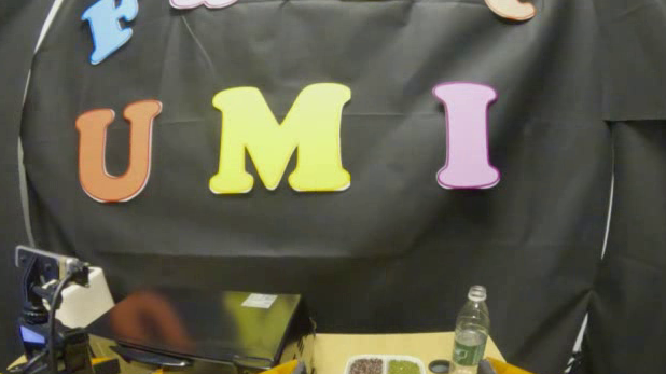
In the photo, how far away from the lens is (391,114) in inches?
32.62

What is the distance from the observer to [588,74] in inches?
29.66

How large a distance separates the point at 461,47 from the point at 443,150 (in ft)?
1.121

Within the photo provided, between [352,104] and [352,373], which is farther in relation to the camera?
[352,104]

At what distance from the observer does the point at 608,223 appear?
0.735 m

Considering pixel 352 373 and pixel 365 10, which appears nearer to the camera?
pixel 352 373

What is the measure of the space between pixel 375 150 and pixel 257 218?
342 mm

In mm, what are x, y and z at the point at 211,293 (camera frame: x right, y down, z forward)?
(-248, 228, 623)

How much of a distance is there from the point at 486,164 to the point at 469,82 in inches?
9.83

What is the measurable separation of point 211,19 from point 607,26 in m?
1.168

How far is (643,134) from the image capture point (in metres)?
0.602

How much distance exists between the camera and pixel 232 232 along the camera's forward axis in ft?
2.718

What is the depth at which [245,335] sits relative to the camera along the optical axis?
45.4 cm

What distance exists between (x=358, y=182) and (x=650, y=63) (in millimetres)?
882

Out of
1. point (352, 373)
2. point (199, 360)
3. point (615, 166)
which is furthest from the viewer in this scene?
point (615, 166)

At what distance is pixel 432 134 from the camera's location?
0.806 metres

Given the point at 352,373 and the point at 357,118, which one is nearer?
the point at 352,373

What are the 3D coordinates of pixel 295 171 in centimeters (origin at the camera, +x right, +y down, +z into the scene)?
(-9.1, -4.3, 83.5)

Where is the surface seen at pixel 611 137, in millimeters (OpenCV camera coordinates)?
(772, -196, 733)

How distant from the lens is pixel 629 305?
1.919ft

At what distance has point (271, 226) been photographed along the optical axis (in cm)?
82.7

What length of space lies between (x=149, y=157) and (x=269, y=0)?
58.8 cm

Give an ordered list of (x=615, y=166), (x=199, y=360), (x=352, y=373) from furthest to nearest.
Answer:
1. (x=615, y=166)
2. (x=352, y=373)
3. (x=199, y=360)
